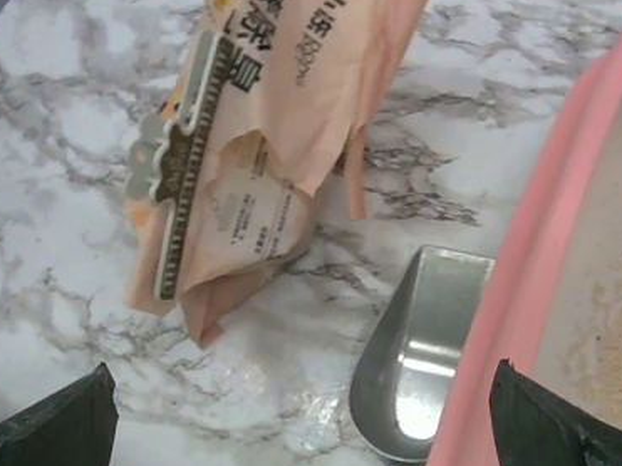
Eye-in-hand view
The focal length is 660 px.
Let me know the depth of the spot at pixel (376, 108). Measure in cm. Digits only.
42.6
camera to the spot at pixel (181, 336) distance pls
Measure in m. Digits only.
0.476
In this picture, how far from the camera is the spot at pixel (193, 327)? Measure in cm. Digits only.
45.9
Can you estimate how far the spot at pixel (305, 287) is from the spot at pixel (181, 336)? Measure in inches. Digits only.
3.8
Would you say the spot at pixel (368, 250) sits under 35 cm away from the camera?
nope
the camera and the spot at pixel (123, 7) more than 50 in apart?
nope
